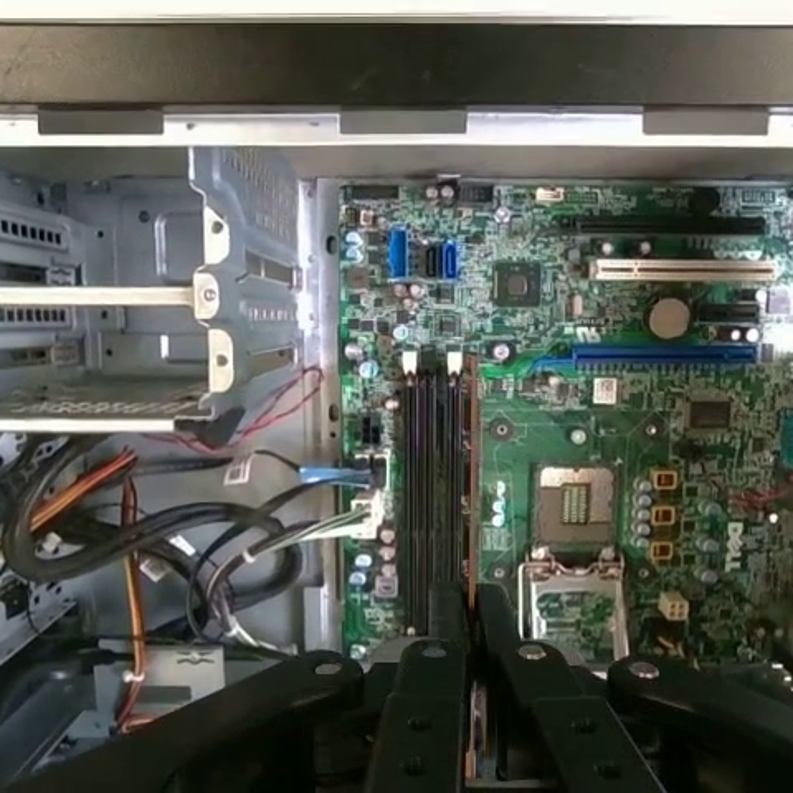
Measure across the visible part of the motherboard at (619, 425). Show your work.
Actual span ≈ 22.4 cm
Edge pixels: (344, 422), (785, 427)
Apparent span = √((785 − 344)² + (427 − 422)²) = 441 px
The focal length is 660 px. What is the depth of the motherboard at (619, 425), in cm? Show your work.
Depth = focal length × actual span / apparent span = 660 × 22.4 / 441 = 33.5 cm
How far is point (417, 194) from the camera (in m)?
0.313
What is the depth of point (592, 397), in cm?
32.6
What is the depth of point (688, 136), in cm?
16.5
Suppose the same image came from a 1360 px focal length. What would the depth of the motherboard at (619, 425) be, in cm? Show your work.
Depth = focal length × actual span / apparent span = 1360 × 22.4 / 441 = 69.1 cm
